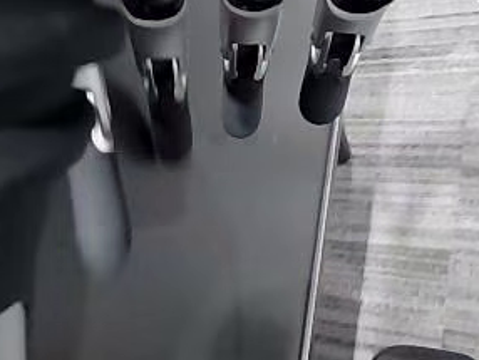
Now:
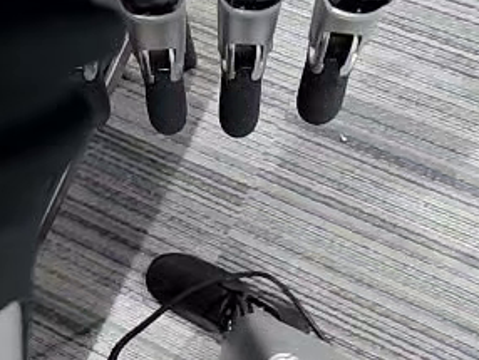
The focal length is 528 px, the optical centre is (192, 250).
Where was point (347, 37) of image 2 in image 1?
on the gripper
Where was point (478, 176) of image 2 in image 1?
out of view
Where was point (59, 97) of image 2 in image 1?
on the gripper
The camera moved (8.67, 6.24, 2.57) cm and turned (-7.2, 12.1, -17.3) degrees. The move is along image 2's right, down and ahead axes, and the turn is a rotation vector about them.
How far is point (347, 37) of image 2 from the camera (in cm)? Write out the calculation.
Match in image 1: it moves with the camera, so can't triangulate
Estimated depth ≈ 14.5 cm
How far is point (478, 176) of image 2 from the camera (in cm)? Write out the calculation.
Match in image 1: out of view, so can't triangulate
Estimated depth ≈ 54.2 cm
